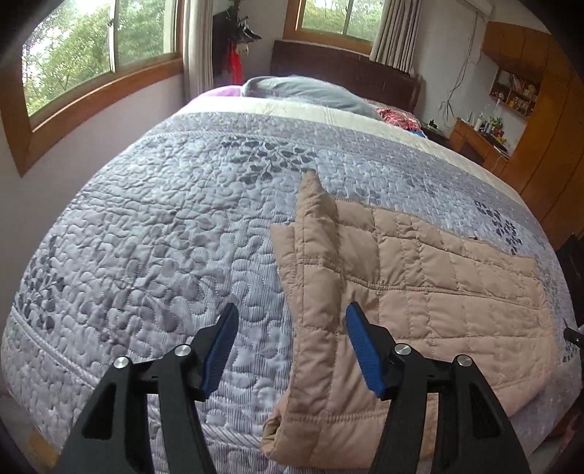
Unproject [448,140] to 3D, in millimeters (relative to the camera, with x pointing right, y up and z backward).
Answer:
(2041, 1406, -2150)

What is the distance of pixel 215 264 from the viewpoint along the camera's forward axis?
231 millimetres

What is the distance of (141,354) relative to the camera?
0.529ft

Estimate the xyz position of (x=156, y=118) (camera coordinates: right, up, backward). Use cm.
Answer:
(-95.8, 91.7, -117.1)

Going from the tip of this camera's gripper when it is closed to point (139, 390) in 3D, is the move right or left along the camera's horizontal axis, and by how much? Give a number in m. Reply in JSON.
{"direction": "left", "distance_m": 0.055}

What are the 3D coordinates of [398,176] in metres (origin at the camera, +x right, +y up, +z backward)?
(0.219, 0.148, -0.406)

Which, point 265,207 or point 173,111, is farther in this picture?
point 173,111

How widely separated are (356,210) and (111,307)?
11.45 inches

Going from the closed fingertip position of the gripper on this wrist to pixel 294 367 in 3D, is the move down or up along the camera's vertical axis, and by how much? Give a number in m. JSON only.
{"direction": "down", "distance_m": 0.043}

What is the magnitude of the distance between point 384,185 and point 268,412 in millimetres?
386

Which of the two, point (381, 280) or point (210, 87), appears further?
point (210, 87)

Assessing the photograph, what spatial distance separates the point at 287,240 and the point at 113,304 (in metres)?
0.204

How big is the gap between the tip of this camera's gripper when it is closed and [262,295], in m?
0.092

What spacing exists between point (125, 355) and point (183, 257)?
0.421 ft

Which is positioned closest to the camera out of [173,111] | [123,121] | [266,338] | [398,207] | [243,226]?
[266,338]

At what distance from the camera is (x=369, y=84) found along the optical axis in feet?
6.458

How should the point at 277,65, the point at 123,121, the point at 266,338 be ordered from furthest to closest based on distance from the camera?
1. the point at 277,65
2. the point at 123,121
3. the point at 266,338

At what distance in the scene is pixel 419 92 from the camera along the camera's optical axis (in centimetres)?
188.7

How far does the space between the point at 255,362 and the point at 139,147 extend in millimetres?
489

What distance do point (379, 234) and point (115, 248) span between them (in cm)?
31.7

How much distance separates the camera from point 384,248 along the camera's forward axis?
0.212 metres

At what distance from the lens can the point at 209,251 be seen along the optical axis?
24.1 cm

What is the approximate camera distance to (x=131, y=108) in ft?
2.985

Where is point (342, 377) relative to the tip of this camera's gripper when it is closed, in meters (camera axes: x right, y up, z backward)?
(0.035, -0.054, -0.002)

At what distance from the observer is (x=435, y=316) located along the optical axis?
17.2cm

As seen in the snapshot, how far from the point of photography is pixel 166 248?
23.5cm

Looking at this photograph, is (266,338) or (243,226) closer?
(266,338)
